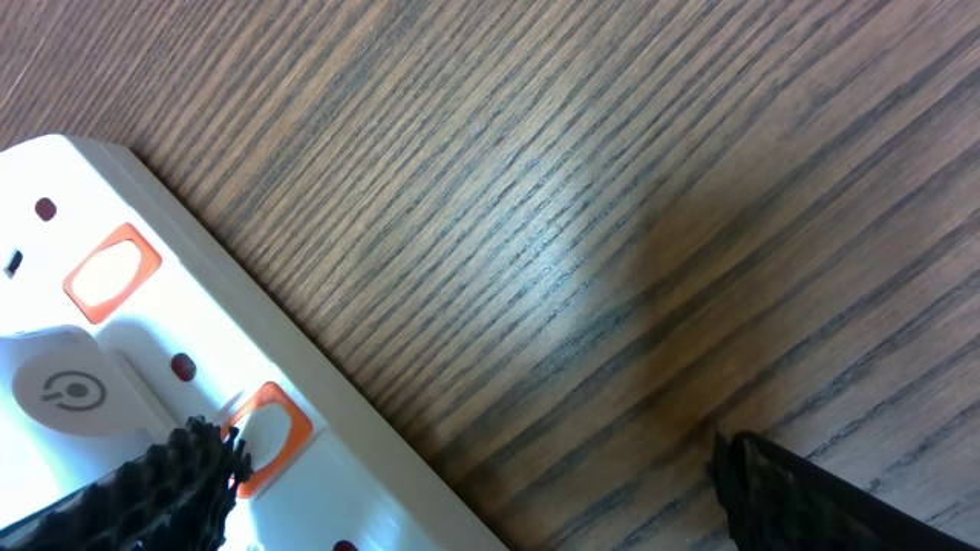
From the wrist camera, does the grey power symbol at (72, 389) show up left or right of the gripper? left
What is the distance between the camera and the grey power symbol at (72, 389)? The grey power symbol at (72, 389) sits about 89 mm away.
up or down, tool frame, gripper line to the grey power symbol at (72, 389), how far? About 15 mm up.
